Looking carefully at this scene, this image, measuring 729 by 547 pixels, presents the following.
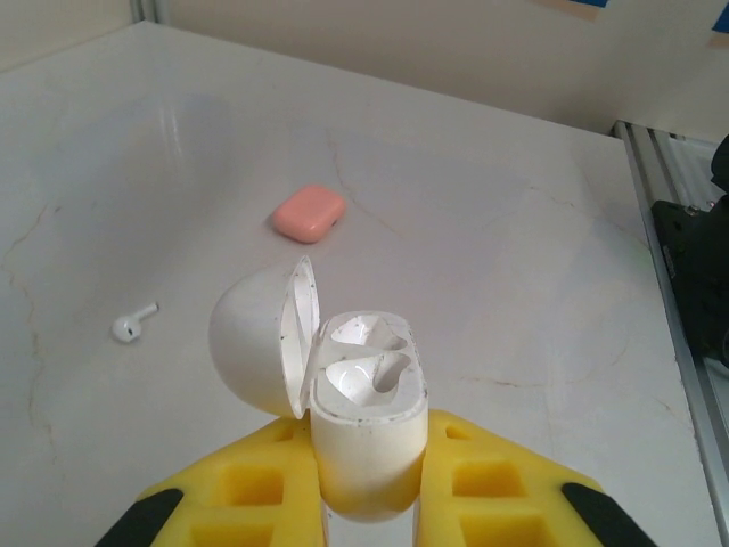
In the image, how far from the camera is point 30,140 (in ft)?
1.345

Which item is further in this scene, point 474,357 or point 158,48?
point 158,48

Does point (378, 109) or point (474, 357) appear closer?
point (474, 357)

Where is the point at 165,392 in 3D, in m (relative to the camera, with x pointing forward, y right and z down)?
(0.251, -0.113, 0.068)

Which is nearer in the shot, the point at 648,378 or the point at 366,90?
the point at 648,378

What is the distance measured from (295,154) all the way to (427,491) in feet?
1.379

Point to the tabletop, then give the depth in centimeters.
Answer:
(513, 228), 40.3 centimeters

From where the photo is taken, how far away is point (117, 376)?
0.835 feet

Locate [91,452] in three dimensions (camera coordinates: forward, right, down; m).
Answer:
(0.223, -0.138, 0.091)

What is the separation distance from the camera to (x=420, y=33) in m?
0.615

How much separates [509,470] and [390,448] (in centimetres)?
1.8

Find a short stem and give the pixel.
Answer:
[147,311]

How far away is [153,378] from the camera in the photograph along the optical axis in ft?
0.840

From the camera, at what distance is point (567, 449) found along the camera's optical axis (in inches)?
10.09

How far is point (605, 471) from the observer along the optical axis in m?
0.250

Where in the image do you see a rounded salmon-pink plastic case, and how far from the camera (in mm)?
(309, 213), 353 mm

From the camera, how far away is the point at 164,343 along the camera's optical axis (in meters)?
0.274

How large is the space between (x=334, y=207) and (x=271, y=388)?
30.4 centimetres

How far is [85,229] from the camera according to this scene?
33.7 centimetres

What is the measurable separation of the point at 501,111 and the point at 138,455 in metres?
0.557
